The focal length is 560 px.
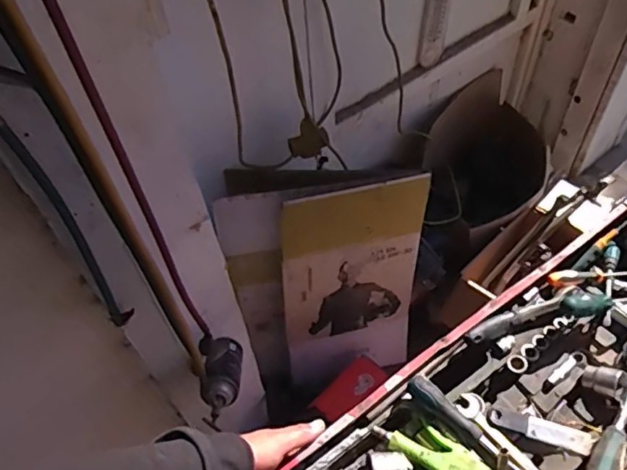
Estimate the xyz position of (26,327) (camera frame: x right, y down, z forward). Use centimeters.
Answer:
(-38.8, 12.6, 76.6)

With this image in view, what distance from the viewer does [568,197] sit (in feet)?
5.033

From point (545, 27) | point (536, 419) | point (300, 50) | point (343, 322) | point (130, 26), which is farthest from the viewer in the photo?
point (545, 27)

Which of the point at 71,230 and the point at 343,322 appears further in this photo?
the point at 343,322

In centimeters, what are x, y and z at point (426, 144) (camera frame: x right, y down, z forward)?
(32.1, -25.6, 160.4)

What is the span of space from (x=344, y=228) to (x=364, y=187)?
4.27 inches

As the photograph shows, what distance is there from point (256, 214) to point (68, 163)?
624mm

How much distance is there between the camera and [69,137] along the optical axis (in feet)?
1.819

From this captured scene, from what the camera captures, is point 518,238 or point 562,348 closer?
point 562,348

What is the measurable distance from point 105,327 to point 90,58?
410 millimetres

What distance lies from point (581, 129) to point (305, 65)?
1089mm

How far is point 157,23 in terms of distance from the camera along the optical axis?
0.641 meters

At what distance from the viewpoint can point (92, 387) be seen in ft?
2.863

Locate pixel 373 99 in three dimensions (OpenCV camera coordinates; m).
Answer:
(0.152, -0.340, 1.430)

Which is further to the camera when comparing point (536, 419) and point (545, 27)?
point (545, 27)

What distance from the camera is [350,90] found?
4.385 ft

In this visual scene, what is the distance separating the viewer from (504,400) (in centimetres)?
72.4

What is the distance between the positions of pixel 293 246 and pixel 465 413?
63.4cm

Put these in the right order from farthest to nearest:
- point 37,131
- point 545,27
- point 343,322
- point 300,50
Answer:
1. point 545,27
2. point 343,322
3. point 300,50
4. point 37,131

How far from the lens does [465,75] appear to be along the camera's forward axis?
5.527 feet

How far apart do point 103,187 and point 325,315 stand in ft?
2.806

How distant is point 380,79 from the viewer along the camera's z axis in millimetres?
1396

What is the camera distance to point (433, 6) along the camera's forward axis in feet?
4.530
